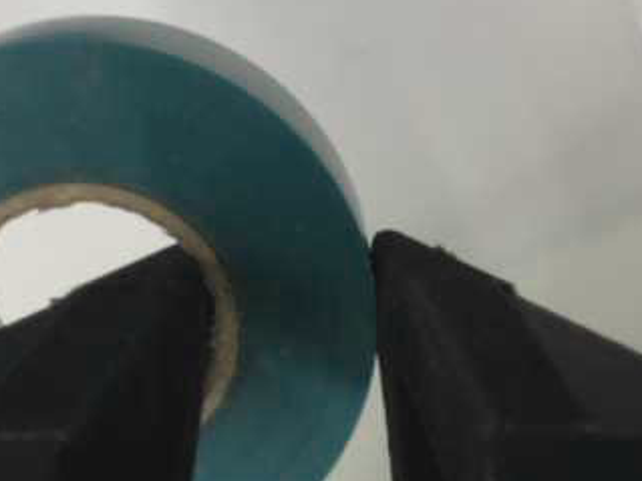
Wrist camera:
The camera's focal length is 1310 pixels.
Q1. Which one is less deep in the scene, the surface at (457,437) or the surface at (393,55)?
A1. Looks like the surface at (457,437).

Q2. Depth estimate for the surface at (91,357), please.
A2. Around 0.111 m.

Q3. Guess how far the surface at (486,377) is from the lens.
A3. It's 0.103 m away.

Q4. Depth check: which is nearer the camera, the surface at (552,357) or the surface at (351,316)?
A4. That's the surface at (552,357).

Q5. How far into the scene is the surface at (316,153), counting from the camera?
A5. Roughly 0.139 m from the viewpoint.

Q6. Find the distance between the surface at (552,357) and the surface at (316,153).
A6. Close to 0.041 m.

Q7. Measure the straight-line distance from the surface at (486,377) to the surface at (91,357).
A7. approx 0.033 m

